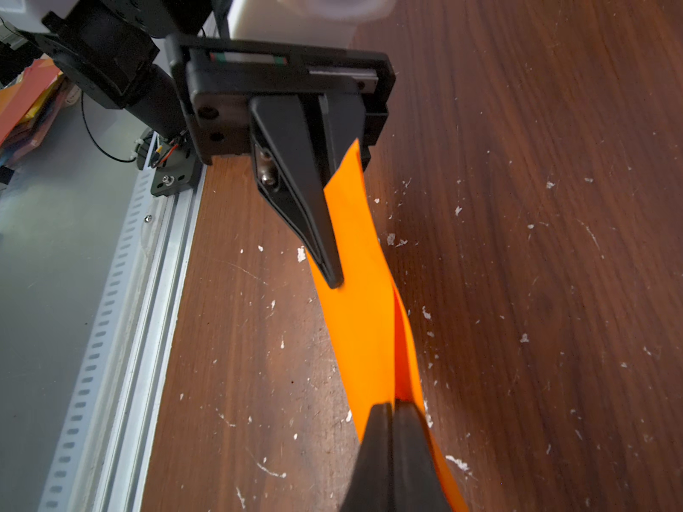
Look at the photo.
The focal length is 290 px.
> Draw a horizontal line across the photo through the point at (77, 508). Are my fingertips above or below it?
Above.
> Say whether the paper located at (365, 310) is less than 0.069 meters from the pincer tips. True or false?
True.
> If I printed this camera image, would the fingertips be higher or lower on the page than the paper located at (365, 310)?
Lower.
